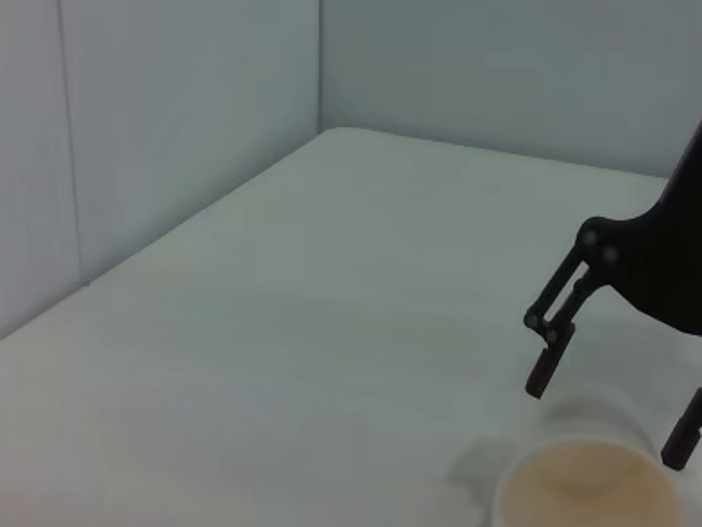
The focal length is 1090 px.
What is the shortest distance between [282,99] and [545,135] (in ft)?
0.74

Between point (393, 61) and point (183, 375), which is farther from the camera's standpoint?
point (393, 61)

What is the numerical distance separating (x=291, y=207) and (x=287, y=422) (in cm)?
28.9

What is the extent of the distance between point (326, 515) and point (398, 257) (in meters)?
0.28

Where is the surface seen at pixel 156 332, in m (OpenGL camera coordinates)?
(-0.110, -0.039, -0.619)

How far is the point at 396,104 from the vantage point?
0.95 meters

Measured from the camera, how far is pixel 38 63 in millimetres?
590

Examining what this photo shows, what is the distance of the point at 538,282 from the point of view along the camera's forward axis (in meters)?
0.71

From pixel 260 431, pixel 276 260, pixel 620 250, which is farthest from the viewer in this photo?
pixel 276 260

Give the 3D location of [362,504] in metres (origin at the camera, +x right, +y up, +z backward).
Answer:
(0.005, -0.107, -0.486)

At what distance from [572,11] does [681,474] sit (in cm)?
46.1

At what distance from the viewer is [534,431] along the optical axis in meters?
0.55

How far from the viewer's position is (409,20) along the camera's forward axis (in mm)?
916

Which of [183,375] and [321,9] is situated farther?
[321,9]

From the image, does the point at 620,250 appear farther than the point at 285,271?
No

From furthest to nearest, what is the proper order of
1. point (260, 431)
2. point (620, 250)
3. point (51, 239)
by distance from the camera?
point (51, 239) > point (260, 431) > point (620, 250)

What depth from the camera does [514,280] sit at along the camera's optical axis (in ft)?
2.33

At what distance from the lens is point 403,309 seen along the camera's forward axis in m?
0.66

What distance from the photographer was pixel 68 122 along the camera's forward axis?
2.052 ft

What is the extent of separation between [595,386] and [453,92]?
0.40 metres

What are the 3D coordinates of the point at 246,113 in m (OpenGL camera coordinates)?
(-0.081, 0.115, -0.839)

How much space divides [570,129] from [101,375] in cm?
49.6

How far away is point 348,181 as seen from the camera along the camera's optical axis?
86.1cm
